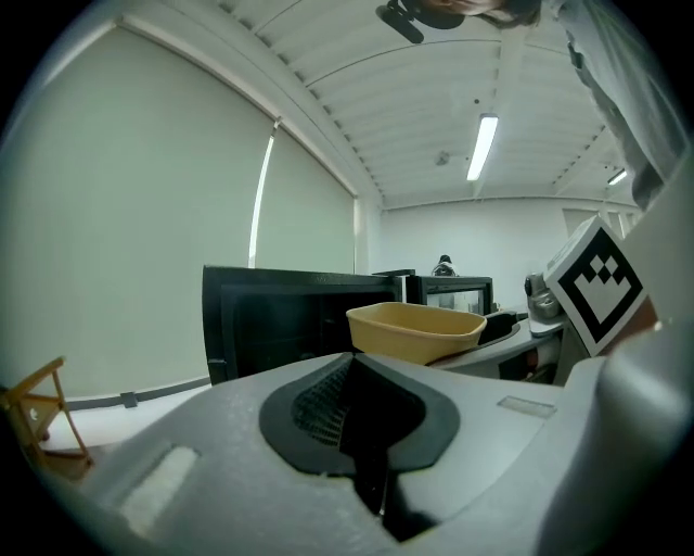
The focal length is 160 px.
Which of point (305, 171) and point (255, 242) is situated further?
point (305, 171)

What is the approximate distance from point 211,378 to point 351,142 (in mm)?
2562

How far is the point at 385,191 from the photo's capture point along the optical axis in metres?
3.014

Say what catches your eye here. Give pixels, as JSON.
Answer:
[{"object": "container", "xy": [414, 329]}]

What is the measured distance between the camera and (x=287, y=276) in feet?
0.706

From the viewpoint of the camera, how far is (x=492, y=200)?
2423mm

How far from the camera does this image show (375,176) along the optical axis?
2557 millimetres

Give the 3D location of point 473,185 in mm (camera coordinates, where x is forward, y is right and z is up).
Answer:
(2370, 2336, 1680)

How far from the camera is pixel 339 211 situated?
221.7cm

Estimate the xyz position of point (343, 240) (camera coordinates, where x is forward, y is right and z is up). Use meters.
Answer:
(2.282, -0.059, 0.496)

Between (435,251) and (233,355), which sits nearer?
(233,355)

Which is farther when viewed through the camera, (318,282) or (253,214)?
(253,214)

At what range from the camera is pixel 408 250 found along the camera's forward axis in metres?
3.136

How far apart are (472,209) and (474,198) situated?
0.724 feet

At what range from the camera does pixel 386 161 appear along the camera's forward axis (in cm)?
217.4

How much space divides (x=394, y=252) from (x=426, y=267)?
71.5 centimetres

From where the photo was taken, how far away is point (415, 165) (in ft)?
7.174

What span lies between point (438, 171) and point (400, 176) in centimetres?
64.7
